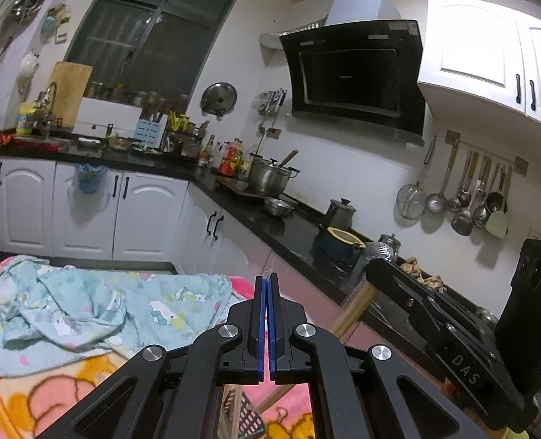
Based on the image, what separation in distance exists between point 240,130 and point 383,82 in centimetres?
136.7

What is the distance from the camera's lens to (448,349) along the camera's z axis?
0.267ft

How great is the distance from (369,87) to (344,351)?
48.33 inches

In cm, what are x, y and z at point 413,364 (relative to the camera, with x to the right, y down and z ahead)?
(33.7, 33.0, 40.8)

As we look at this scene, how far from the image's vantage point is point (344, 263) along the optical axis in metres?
0.757

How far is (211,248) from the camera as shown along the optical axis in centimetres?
113.4

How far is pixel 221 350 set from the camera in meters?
0.068

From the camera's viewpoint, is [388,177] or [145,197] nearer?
[388,177]

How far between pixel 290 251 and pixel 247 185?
708mm

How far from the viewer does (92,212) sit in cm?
107.6

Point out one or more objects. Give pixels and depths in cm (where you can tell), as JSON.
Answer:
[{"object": "pink blanket", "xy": [29, 400]}, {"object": "light blue printed cloth", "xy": [80, 315], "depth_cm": 32.2}]

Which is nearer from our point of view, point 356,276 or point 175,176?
point 356,276

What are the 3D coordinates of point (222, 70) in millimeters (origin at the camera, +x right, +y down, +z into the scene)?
(-383, -1250, 1697)

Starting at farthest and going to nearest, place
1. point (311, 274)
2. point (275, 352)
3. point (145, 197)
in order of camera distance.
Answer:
point (145, 197)
point (311, 274)
point (275, 352)

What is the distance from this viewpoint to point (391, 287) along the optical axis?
13.5 centimetres

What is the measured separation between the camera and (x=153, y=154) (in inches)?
59.92

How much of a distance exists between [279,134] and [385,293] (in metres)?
1.682

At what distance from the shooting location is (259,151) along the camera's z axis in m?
1.802
